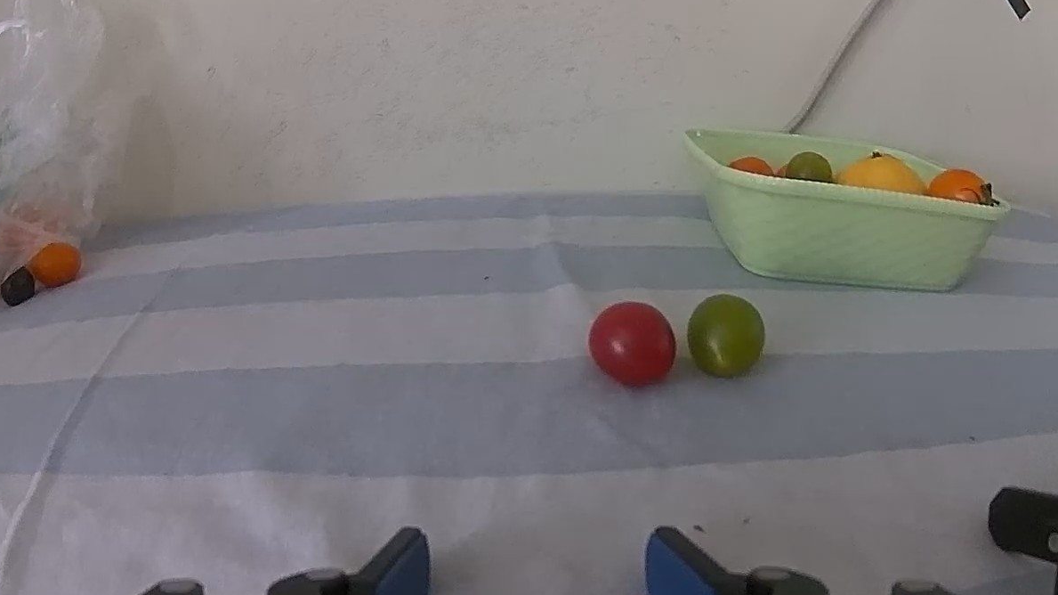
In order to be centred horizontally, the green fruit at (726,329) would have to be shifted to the left.
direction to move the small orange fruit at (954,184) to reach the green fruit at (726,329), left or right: left
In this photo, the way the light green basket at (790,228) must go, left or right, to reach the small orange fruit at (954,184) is right.
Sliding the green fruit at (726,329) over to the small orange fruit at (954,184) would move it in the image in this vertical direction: up.
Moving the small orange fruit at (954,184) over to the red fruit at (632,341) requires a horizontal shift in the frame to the left.
